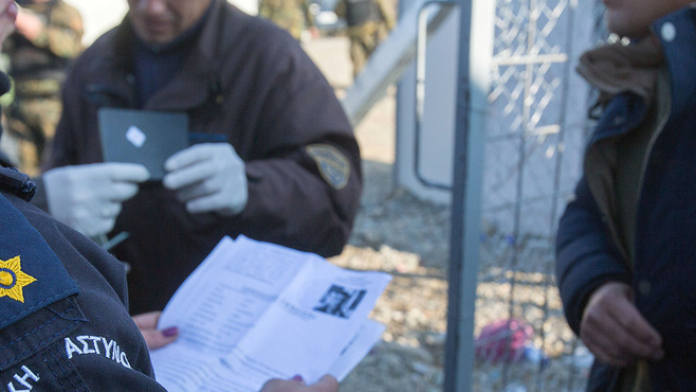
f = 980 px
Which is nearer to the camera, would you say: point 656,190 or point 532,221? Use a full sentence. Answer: Of point 656,190 and point 532,221, the shallower in depth is point 656,190.
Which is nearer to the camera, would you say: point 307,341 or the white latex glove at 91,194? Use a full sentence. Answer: Of point 307,341 and the white latex glove at 91,194, the shallower in depth is point 307,341.
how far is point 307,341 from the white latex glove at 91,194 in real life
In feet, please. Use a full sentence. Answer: Between the white latex glove at 91,194 and point 307,341, the distance is 1.8 feet.
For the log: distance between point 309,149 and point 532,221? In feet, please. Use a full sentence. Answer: The distance from point 309,149 to point 532,221 is 2.4 feet.
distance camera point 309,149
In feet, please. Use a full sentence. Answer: The camera depth at point 309,149 is 6.1 feet.
